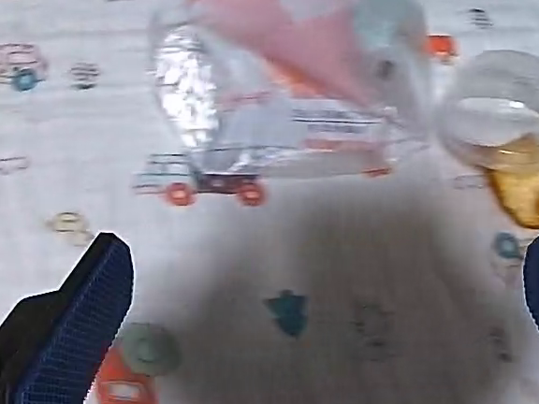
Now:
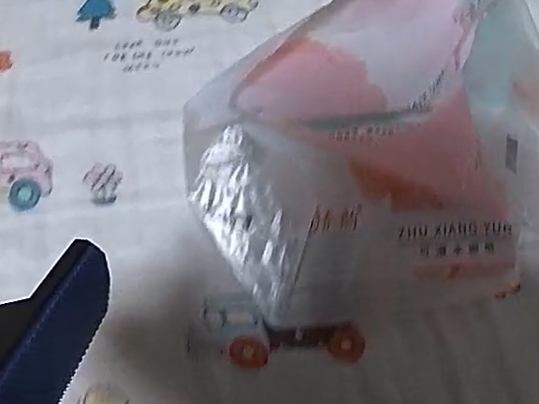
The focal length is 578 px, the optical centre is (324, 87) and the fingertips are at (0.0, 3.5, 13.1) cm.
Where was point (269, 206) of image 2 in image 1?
[205, 83]
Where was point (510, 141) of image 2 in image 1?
[386, 62]
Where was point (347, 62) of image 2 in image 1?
out of view
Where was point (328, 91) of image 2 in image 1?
[252, 10]
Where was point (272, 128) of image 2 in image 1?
[211, 30]
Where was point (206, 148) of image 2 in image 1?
[163, 38]
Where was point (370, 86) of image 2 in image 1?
[282, 10]
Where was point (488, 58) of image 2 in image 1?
[375, 4]
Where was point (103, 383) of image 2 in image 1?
[71, 211]
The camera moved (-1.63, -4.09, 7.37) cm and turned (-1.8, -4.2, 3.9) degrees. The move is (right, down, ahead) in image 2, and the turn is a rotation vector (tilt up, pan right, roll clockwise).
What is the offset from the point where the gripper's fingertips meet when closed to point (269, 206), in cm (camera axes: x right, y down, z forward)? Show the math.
Match in image 1: (205, 83)
Lens distortion: small
Corrected for the turn = (205, 83) rotated by (1.8, 4.2, -3.9) degrees = (248, 72)
Shift in y = 72 - 206 = -134 px
Pixels from centre = 72 - 87 = -15 px
Depth = (focal length × move down - pixels from centre × move ahead) / shift = (578 × (-4.09) - (-15) × 7.37) / (-134) = (-2364.02 - (-110.55)) / (-134) = -2253.47 / (-134) = 16.8 cm
Right of the camera = (x - centre x) × depth / focal length = (269 - 324) × 16.8 / 578 = -1.6 cm
Down from the camera = (y - centre y) × depth / focal length = (206 - 87) × 16.8 / 578 = 3.5 cm
From the fingertips = (right, down, depth) - fingertips = (-1.6, 3.5, 16.8) - (0.0, 3.5, 13.1) = (-1.6, 0.0, 3.7) cm
Between the fingers? no
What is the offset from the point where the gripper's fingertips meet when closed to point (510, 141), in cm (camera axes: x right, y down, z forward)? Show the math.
Match in image 1: (386, 62)
Lens distortion: small
Corrected for the turn = (386, 62) rotated by (1.8, 4.2, -3.9) degrees = (427, 38)
Shift in y = 38 - 141 = -103 px
Pixels from centre = 38 - 87 = -49 px
Depth = (focal length × move down - pixels from centre × move ahead) / shift = (578 × (-4.09) - (-49) × 7.37) / (-103) = (-2364.02 - (-361.13)) / (-103) = -2002.89 / (-103) = 19.4 cm
Right of the camera ≈ 6.5 cm
Down from the camera ≈ 1.9 cm
From the fingertips = (right, down, depth) - fingertips = (6.5, 1.9, 19.4) - (0.0, 3.5, 13.1) = (6.5, -1.6, 6.3) cm
Between the fingers? no
